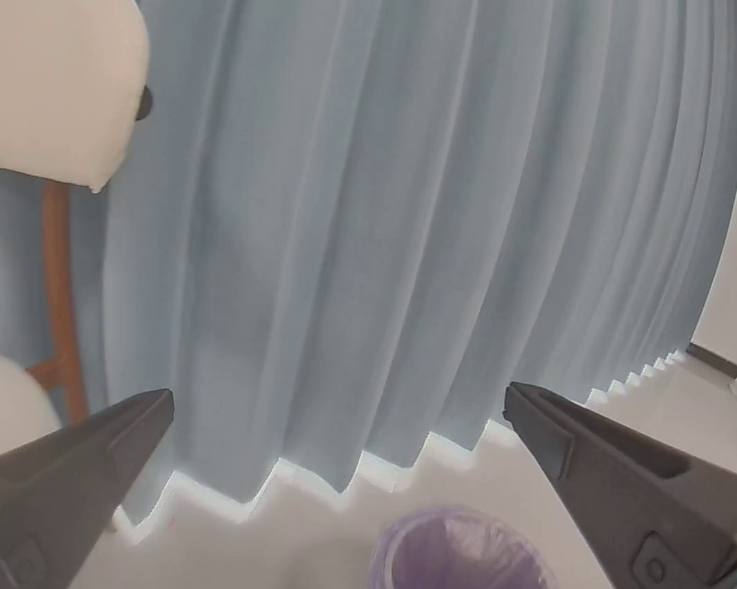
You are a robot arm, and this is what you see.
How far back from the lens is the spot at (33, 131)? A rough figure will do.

17 cm from the camera.

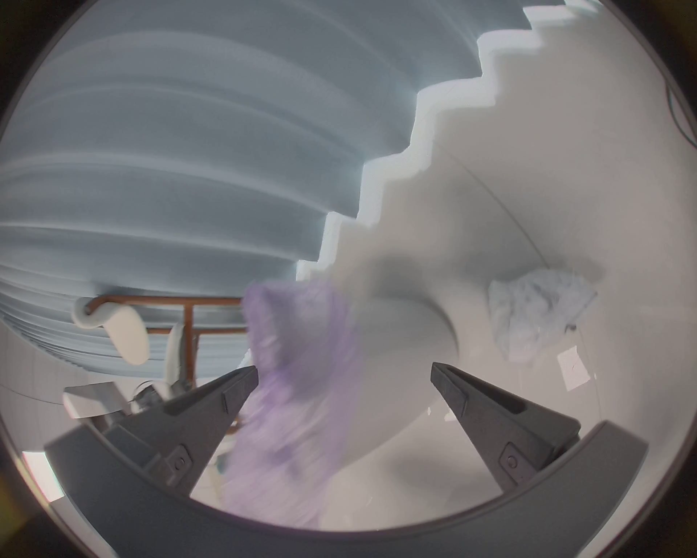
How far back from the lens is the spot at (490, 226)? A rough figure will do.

21 cm from the camera.

